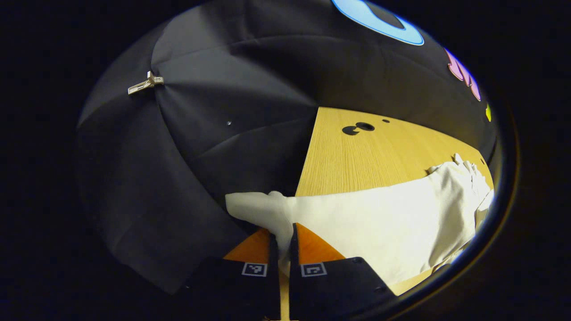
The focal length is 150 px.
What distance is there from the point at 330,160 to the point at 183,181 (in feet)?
1.105

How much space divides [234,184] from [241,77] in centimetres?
34.6

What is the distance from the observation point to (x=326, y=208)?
0.512ft

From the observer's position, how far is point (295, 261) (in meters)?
0.070

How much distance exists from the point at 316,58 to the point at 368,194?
0.385 m

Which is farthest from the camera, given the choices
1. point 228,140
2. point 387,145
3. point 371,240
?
point 228,140

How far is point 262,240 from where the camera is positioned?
0.322 feet

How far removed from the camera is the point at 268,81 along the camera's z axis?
326mm

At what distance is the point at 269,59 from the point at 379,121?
38.5cm

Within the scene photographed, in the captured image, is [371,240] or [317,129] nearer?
[371,240]

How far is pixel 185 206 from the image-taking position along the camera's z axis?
28.3 cm

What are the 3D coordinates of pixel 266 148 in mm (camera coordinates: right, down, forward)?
(-57, -53, 427)

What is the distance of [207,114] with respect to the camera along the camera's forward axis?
11.74 inches

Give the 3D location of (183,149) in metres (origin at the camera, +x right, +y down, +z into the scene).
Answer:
(-0.245, -0.041, 0.281)

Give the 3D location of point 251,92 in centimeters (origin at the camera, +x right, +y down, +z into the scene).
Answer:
(-8.8, -21.5, 32.9)

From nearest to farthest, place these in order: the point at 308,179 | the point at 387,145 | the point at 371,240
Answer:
the point at 371,240
the point at 308,179
the point at 387,145

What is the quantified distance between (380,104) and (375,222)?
1.405 feet

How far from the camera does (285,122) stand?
416 mm

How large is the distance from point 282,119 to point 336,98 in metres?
0.194

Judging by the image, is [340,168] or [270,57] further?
[270,57]

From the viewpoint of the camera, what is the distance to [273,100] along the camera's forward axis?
364 mm

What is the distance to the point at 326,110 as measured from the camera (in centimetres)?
41.4

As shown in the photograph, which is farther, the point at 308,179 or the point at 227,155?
the point at 227,155
